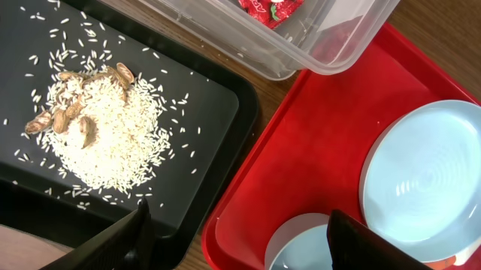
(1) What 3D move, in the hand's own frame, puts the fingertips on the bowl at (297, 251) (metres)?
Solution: Right 0.064 m, down 0.163 m, forward 0.115 m
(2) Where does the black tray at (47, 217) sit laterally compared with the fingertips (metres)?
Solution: Left 0.167 m
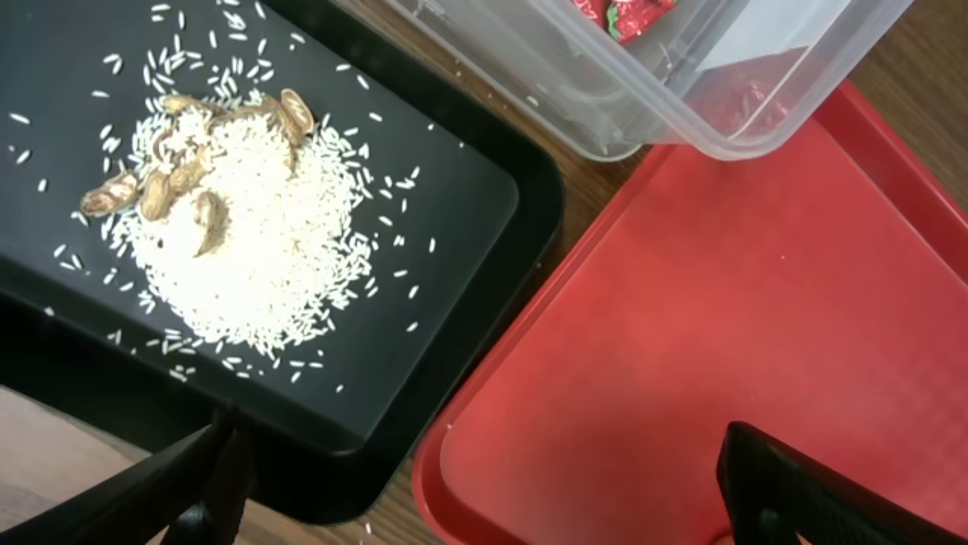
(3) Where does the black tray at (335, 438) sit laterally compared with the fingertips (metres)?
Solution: Left 0.074 m
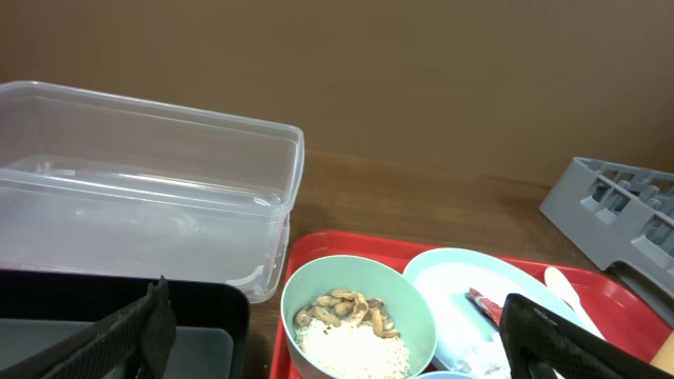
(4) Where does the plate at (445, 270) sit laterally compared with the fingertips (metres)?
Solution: Right 0.121 m
